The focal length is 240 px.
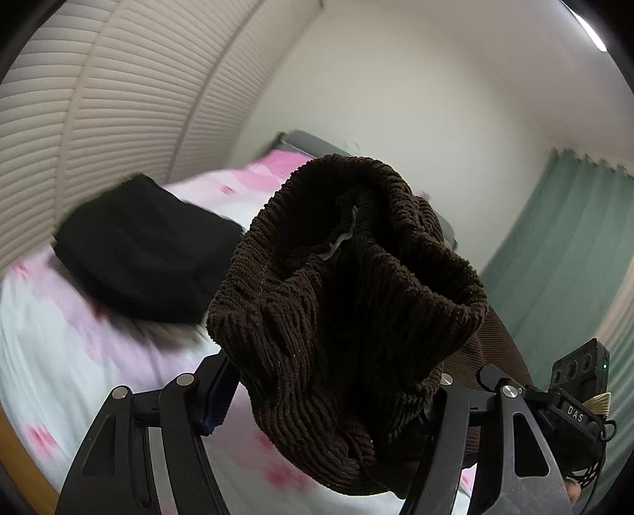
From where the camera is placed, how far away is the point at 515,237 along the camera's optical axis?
1.91 meters

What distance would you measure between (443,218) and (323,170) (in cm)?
252.5

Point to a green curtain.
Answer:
(555, 246)

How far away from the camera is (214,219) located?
41.0 cm

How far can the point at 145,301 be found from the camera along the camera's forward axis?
9.71 inches

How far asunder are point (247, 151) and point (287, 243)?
7.873 ft

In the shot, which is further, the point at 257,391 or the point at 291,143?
the point at 291,143

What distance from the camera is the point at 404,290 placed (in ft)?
0.21

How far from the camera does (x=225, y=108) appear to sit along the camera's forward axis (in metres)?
1.48

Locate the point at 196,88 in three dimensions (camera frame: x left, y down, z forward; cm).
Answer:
(68.4, -105.8, 101.0)

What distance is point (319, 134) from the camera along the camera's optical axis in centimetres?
200.2

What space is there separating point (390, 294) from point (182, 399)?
7.7 cm

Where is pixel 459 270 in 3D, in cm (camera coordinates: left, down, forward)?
(-4.5, 0.0, 6.6)

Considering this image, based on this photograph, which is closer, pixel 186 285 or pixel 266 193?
pixel 186 285

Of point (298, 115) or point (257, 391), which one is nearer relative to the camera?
point (257, 391)

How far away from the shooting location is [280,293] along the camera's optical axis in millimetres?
73

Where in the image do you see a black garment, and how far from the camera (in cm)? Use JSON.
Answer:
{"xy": [143, 254], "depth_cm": 26.9}

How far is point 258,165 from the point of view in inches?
49.98

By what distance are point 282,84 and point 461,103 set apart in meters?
1.77
